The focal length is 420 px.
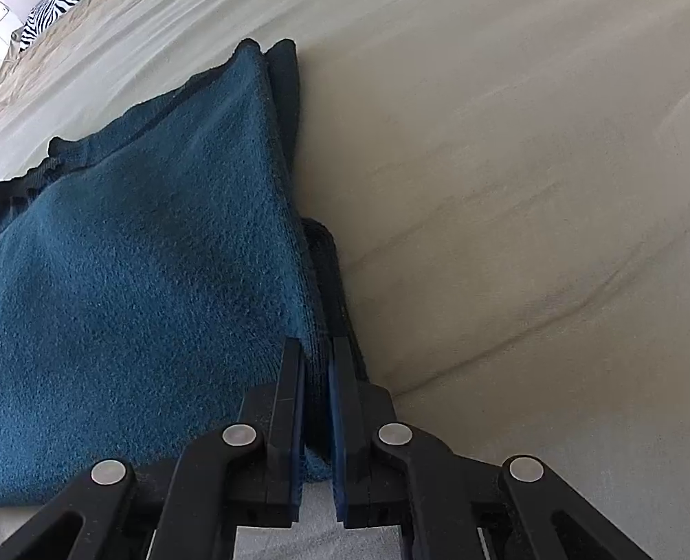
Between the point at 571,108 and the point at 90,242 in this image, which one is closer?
the point at 571,108

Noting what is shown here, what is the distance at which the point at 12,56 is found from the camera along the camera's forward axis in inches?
41.05

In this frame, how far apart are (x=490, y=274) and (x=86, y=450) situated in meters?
0.180

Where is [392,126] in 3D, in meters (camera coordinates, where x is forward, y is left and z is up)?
(0.183, -0.022, 0.069)

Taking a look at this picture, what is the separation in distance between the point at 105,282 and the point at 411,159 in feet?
0.496

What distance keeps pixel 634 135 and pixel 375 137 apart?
115 millimetres

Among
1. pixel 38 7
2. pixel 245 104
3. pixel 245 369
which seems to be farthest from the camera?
pixel 38 7

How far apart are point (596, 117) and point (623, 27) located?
3.07 inches

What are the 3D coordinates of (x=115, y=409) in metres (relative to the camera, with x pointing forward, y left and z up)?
(0.155, 0.095, -0.057)

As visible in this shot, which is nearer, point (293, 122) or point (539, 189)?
point (539, 189)

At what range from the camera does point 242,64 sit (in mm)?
229

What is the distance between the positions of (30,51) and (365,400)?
1.458m

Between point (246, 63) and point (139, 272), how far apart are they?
0.141 metres

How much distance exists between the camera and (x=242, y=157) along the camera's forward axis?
18.7cm

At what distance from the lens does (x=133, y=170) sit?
22.1 centimetres

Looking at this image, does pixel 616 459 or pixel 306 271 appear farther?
pixel 306 271

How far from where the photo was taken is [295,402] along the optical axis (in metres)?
0.093

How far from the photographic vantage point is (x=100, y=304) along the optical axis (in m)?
0.178

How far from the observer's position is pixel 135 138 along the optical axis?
0.823 ft

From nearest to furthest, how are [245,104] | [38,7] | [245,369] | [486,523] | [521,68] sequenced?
[486,523], [245,369], [521,68], [245,104], [38,7]

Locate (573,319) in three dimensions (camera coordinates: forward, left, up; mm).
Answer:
(121, -72, -14)

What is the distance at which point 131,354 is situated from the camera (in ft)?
0.532

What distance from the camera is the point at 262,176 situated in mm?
173
